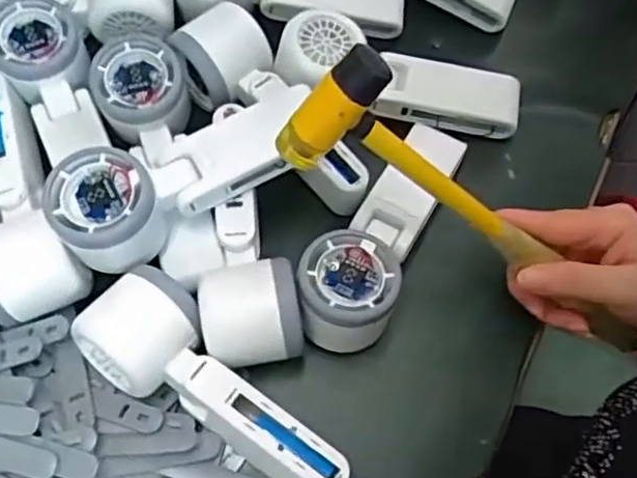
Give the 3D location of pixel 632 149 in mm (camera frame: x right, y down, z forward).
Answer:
(325, -92, 667)

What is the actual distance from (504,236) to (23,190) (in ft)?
0.927

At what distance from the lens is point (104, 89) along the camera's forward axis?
1.332 ft

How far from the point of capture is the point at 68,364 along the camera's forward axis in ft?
1.220

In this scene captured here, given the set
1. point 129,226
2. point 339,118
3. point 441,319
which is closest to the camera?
point 339,118

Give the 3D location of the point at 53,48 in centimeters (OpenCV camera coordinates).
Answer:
(-17.4, -12.5, 42.3)

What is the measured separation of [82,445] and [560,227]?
28.4 cm

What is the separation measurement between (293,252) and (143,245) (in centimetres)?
9.9

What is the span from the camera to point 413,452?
1.207 feet

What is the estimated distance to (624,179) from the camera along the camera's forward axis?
693 mm

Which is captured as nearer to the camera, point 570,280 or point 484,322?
point 570,280

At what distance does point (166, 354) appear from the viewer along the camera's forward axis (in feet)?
1.151

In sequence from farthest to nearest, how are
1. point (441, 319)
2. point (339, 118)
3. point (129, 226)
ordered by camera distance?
point (441, 319) → point (129, 226) → point (339, 118)

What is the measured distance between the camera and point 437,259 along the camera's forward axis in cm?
41.9

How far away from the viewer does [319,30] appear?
420 millimetres

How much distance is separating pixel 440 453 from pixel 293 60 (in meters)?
0.258

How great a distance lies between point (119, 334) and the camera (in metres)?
0.347

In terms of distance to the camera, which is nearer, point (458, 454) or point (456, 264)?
point (458, 454)

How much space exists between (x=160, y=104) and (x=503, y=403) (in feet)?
0.917

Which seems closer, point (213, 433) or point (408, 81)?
point (213, 433)

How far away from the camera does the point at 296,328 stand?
1.181ft

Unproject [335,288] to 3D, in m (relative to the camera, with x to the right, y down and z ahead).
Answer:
(0.009, 0.028, 0.355)
